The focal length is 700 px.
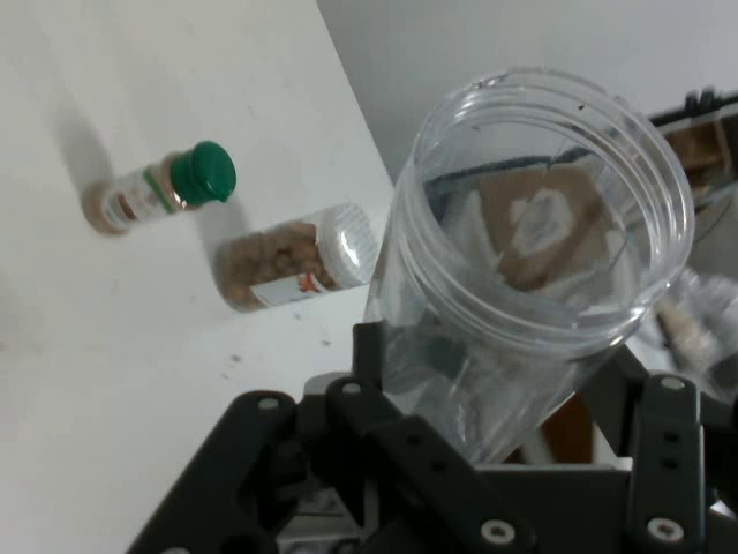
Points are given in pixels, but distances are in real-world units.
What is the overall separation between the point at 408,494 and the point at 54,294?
0.38 metres

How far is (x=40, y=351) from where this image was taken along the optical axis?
41.2cm

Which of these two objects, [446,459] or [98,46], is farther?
[98,46]

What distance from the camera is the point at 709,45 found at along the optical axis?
952mm

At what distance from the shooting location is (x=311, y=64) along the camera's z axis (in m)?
0.76

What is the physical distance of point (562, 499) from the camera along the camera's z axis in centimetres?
11.1

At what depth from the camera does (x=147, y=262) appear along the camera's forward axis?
497mm

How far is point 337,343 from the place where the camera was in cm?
68.5

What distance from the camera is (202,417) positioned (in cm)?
50.9

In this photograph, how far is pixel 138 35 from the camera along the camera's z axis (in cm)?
53.7

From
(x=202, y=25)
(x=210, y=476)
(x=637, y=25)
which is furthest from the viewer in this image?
(x=637, y=25)

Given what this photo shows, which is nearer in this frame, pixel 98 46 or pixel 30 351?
pixel 30 351

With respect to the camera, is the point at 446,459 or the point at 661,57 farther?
the point at 661,57

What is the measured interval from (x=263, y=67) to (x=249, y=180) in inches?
5.12

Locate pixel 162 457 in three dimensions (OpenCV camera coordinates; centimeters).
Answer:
(-13.9, 12.2, 47.0)

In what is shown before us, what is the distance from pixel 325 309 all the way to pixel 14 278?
31.9 centimetres

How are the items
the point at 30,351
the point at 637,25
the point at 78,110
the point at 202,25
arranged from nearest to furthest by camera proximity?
1. the point at 30,351
2. the point at 78,110
3. the point at 202,25
4. the point at 637,25

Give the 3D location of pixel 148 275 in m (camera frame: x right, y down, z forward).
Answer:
(-0.157, 0.000, 0.495)

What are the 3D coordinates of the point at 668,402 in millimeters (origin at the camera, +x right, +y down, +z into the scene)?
(60, 26, 142)

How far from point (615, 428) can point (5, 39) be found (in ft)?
1.41

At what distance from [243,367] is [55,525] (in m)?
0.19

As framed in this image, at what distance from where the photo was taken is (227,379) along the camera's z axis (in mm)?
540

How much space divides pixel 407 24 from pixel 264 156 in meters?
0.48
